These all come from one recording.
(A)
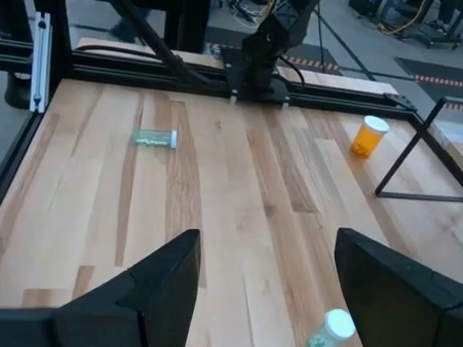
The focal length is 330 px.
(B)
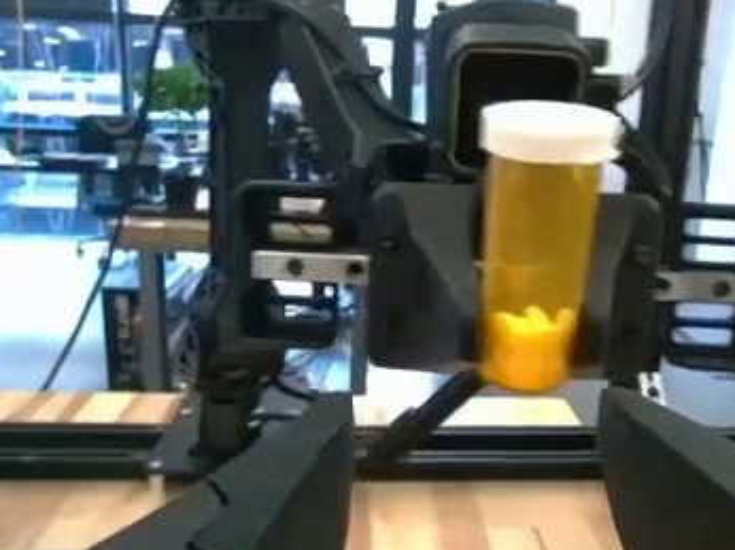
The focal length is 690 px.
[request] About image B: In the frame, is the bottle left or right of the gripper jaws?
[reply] Right
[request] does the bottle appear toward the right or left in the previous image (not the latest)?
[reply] Left
